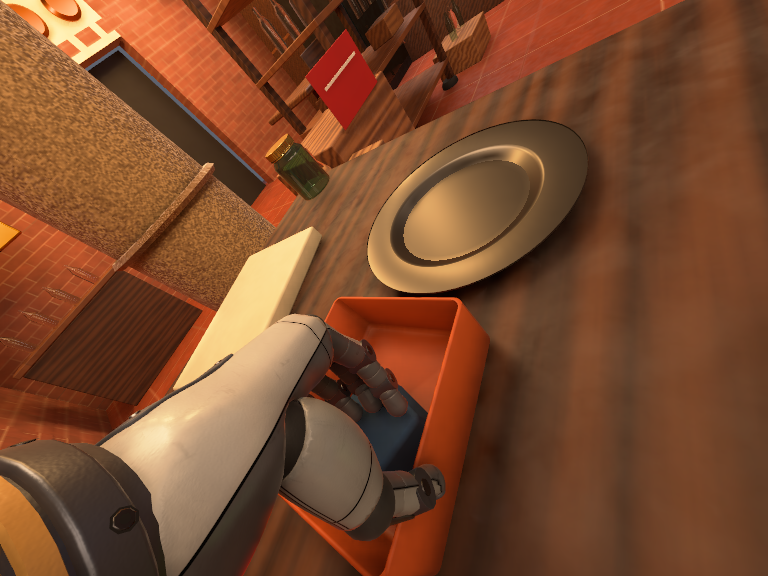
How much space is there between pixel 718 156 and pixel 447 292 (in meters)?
0.220

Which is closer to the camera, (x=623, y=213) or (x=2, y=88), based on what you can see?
(x=623, y=213)

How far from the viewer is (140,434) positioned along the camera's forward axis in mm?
64

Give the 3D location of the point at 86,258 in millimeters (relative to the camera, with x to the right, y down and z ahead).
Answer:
(-3438, -341, 3305)

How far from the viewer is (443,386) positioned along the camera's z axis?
17.4 centimetres

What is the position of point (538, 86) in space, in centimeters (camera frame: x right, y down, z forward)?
(21.2, -27.7, 39.3)

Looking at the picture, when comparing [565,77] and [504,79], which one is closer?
[565,77]

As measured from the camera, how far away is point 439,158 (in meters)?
0.410

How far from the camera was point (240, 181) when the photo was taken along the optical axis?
16.009 feet

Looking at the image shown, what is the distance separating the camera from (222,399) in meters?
0.074

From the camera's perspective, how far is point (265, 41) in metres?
4.394

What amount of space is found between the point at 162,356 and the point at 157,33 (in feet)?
13.987

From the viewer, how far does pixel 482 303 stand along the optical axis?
256 millimetres

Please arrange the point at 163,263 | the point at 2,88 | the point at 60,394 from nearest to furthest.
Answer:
1. the point at 2,88
2. the point at 163,263
3. the point at 60,394

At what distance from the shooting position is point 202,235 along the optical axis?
3.107 feet

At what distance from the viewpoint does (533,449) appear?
0.581 feet

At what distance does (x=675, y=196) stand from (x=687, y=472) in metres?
0.185

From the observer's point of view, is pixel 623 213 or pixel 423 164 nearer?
pixel 623 213

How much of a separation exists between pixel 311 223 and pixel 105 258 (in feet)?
13.931

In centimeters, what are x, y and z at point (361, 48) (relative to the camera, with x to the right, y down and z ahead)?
(-20.8, -221.8, 264.9)

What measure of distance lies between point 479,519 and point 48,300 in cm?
469.6

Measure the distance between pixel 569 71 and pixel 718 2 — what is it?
127 millimetres

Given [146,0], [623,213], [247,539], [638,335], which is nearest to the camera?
[247,539]
